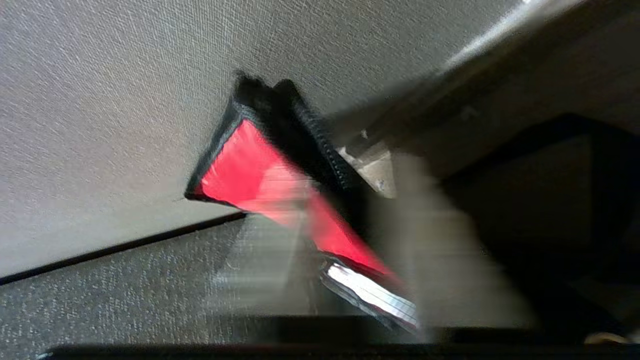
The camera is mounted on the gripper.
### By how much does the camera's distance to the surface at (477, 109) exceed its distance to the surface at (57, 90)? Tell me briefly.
My estimate is 6.5 inches.

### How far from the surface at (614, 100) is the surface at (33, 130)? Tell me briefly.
It comes to 13.9 inches.

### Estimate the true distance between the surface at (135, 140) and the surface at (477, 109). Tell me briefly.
roughly 11.5 inches

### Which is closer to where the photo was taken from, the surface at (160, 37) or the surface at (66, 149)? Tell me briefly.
The surface at (160, 37) is nearer the lens.

